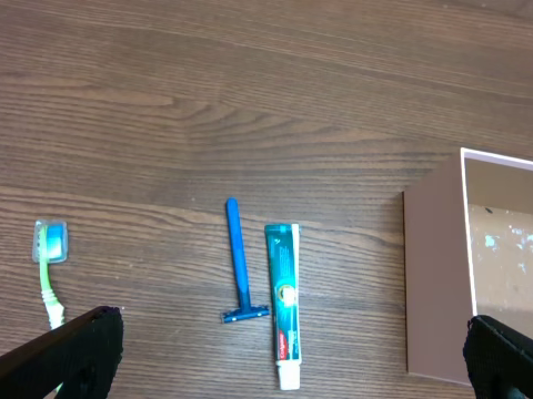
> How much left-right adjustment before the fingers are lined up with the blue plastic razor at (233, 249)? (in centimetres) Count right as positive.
-5.3
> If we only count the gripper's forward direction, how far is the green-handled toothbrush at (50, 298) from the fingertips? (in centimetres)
15.3
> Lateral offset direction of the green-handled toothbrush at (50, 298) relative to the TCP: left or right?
left
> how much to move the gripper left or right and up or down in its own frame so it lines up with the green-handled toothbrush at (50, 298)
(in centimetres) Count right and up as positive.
(-19.5, -12.6)
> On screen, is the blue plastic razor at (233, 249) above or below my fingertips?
above
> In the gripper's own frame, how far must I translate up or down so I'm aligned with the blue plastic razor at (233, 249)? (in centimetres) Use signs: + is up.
-11.2
